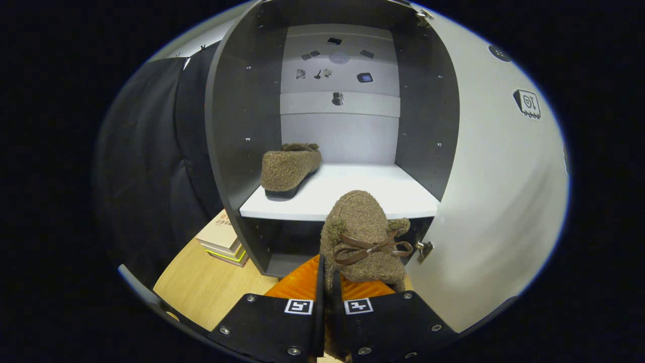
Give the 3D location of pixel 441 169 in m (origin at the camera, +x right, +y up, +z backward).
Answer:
(0.197, 0.038, -0.234)

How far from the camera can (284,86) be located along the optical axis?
14.76 inches

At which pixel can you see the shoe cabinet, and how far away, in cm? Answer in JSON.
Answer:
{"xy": [242, 126], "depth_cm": 22.7}

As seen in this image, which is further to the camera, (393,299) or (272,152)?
(272,152)

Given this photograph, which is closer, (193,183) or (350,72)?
(350,72)

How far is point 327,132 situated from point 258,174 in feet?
0.799

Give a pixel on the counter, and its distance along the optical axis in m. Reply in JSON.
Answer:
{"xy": [211, 288], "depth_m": 0.306}

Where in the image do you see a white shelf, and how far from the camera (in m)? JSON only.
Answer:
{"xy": [363, 185], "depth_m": 0.312}

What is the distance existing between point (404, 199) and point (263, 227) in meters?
0.278

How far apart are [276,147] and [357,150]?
226 millimetres

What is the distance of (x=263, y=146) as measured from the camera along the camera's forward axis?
0.322 metres

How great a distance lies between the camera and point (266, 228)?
0.334 m

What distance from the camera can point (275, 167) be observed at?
23.2cm

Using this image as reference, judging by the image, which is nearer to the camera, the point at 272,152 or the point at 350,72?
the point at 272,152

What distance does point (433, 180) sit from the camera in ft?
0.862

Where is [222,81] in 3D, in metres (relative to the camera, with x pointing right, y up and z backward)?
(-0.142, 0.166, -0.142)

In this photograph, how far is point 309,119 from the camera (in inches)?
16.67

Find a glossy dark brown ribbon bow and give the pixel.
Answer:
[370,248]

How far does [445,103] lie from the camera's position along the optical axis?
18.6 centimetres

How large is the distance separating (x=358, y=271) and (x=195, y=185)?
93.9 cm

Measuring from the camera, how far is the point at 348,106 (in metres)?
0.402
